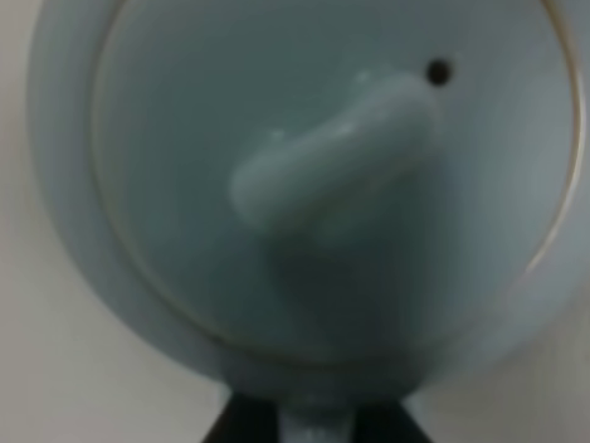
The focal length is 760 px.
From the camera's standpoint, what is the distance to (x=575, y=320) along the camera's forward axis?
0.193m

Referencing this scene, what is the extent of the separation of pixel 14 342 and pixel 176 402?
0.253 feet

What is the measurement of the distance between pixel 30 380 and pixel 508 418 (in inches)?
7.36

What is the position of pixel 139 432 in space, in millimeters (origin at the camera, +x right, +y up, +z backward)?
(-57, -77, -283)

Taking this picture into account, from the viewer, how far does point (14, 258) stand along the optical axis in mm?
286

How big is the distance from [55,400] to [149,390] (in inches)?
1.94

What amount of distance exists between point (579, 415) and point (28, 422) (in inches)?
8.47

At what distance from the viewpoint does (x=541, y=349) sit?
0.199 metres

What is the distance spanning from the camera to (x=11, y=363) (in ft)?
1.004

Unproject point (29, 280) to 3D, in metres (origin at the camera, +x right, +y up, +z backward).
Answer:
(-0.099, -0.022, -0.286)

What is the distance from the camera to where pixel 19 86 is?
259 mm

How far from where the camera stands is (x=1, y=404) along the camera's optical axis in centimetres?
31.7

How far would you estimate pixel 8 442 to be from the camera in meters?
0.323

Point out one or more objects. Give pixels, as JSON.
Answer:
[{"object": "stubby rounded knob", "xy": [335, 149]}, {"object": "blue porcelain teapot", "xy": [59, 79]}]

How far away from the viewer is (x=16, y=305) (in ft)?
0.964
